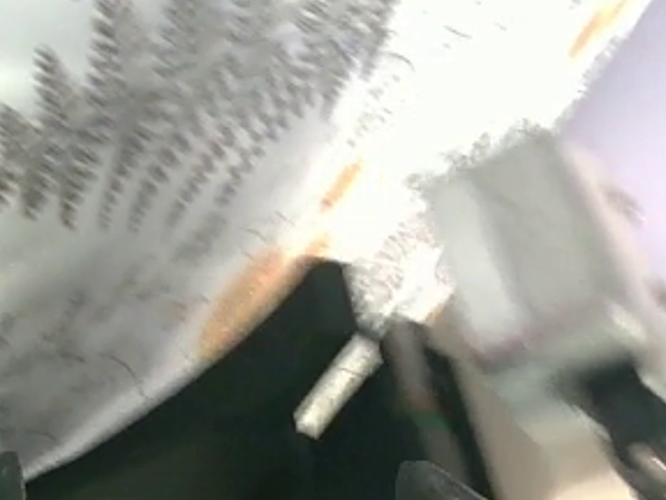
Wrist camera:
what is distance of the point at (188, 403) to the camera
(in centimetres) A rough figure will do. Tell me briefly.
In camera coordinates, the point at (188, 403) has a depth of 21 cm.
Check whether the distance from the camera to the point at (428, 35) is below 50 cm. True or false?
true
does the point at (588, 42) exceed 60 cm in distance from the camera
True or false?
false
